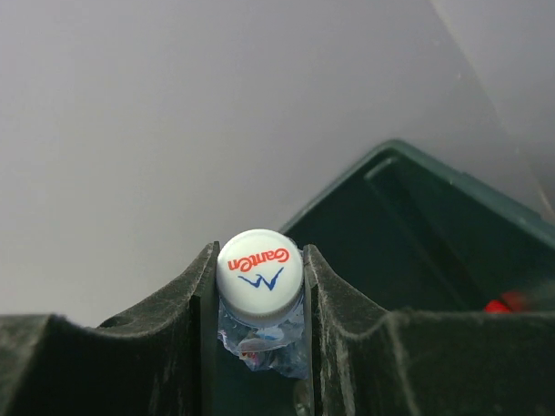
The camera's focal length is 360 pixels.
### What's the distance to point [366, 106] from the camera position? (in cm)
I'd estimate 34.6 cm.

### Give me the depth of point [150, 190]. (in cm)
I'd say 34.2 cm.

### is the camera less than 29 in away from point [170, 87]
yep

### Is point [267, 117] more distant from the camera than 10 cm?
yep

